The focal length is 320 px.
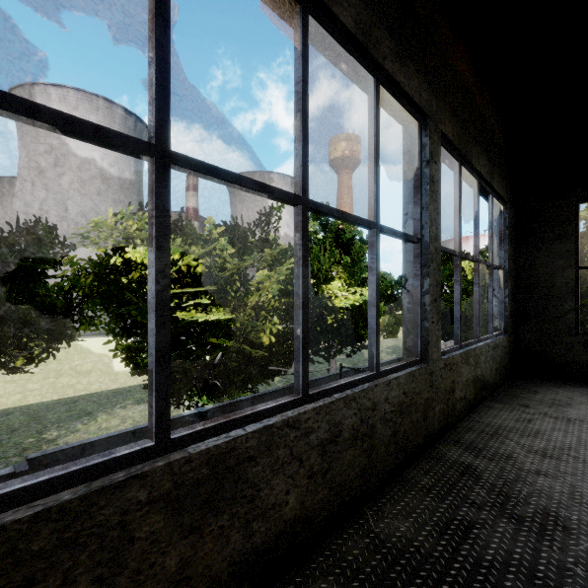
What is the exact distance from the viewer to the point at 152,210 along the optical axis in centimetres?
139

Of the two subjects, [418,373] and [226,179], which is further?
[418,373]

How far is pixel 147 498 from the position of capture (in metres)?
1.26

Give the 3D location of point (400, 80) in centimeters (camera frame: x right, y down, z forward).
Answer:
(97, -194, 289)

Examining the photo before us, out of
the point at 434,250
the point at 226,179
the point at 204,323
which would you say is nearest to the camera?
the point at 226,179

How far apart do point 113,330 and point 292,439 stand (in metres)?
9.38

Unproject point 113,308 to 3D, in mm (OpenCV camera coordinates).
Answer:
(-5519, 457, 9826)

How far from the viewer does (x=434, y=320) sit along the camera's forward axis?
11.3 feet

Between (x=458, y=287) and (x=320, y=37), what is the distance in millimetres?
3349

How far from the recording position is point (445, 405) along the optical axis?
3652 mm

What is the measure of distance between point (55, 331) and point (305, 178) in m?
13.2

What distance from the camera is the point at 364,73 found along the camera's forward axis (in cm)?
268

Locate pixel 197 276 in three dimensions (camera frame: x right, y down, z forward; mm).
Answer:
(-2471, -431, 8220)

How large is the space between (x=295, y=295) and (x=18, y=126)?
274 feet

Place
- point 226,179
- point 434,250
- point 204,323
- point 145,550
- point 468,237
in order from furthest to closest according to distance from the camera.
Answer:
point 468,237
point 204,323
point 434,250
point 226,179
point 145,550

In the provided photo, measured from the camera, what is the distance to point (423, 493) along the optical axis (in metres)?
2.54

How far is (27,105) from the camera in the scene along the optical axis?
3.56 feet

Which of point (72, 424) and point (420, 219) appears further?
point (72, 424)

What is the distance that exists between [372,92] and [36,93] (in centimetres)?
7871

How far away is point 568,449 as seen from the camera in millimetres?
3279

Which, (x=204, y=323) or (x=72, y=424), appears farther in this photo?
(x=72, y=424)

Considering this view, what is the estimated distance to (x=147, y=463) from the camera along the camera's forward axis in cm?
131

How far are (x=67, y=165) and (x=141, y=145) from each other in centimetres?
7337
